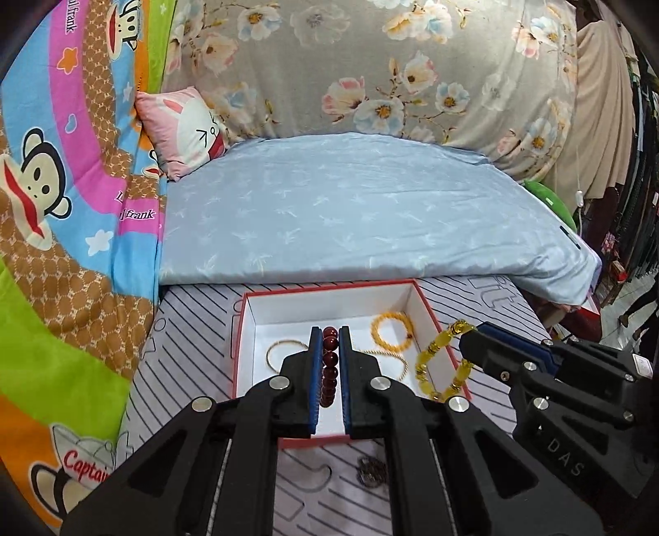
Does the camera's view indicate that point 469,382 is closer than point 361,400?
No

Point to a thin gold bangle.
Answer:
[284, 351]

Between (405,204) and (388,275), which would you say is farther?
(405,204)

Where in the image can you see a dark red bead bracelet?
(328, 367)

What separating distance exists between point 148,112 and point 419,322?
927 millimetres

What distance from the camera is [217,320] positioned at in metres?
0.346

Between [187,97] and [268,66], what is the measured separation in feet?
1.076

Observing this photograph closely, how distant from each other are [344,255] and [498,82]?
1118mm

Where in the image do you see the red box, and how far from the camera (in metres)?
[239, 351], 0.249 metres

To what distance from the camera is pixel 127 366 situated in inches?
11.42

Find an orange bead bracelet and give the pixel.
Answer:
(391, 328)

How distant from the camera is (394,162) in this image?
835 millimetres

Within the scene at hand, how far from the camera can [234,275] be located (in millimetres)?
382

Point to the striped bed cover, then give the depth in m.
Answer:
(185, 371), 0.275 m

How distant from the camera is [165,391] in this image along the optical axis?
0.248 meters

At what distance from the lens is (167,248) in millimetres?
413

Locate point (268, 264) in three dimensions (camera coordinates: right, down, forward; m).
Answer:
(-0.096, -0.006, 0.394)

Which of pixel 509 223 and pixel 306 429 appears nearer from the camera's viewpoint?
pixel 306 429

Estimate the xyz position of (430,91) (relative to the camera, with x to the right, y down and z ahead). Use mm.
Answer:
(426, -745, 817)

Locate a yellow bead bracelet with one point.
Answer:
[439,367]

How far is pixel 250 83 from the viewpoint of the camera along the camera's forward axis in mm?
768

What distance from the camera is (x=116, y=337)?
29.9cm

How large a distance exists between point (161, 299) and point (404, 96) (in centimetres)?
109.2
